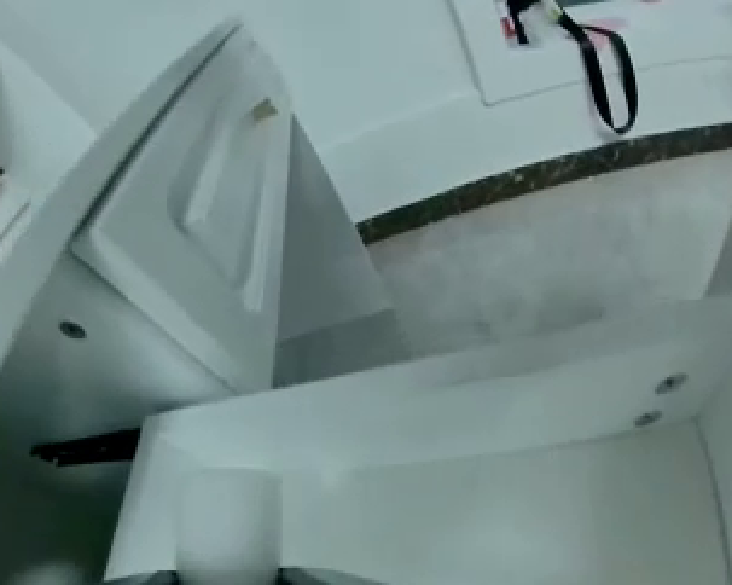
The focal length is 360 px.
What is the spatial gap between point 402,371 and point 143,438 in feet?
0.466

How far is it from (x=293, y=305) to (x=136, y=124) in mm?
862

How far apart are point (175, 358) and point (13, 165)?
0.791m

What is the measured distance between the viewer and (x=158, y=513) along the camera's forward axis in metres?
0.134

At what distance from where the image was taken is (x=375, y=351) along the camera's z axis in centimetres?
98.2

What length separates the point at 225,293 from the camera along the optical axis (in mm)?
196

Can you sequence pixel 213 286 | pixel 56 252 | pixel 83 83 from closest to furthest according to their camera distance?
pixel 56 252
pixel 213 286
pixel 83 83

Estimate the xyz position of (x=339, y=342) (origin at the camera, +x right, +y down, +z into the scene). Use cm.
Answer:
(-7.0, 13.6, 103.6)

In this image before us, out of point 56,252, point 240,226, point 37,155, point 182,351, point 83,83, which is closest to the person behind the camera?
point 56,252

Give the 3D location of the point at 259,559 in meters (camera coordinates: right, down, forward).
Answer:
(-0.023, 0.070, 0.077)

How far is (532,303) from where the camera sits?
3.147ft

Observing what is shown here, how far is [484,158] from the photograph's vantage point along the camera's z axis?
110.6 centimetres

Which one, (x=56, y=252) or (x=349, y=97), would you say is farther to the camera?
(x=349, y=97)

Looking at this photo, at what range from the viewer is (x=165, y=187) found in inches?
6.69

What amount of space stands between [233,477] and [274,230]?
24.6 centimetres

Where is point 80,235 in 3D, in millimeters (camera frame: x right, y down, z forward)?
(-101, -27, 109)

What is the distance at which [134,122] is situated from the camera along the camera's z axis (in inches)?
6.28

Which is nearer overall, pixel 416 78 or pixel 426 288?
pixel 416 78

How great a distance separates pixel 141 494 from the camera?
140 millimetres

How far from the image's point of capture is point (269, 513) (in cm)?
8.5

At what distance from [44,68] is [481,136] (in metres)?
1.144

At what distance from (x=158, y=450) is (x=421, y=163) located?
1.069 meters

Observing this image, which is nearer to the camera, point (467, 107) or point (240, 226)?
point (240, 226)
